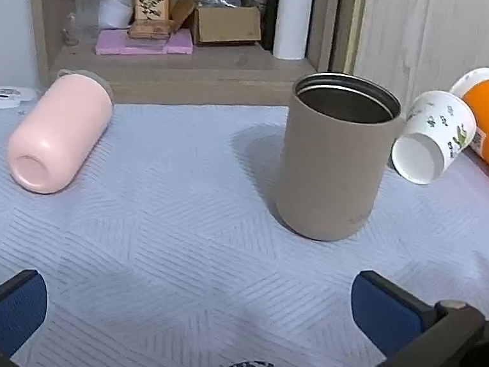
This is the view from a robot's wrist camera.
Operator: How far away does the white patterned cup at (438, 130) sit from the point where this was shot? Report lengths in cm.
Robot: 38 cm
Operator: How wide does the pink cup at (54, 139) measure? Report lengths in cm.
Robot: 6 cm
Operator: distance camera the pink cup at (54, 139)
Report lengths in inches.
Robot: 13 in
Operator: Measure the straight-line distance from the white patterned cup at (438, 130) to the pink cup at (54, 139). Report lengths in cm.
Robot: 32 cm
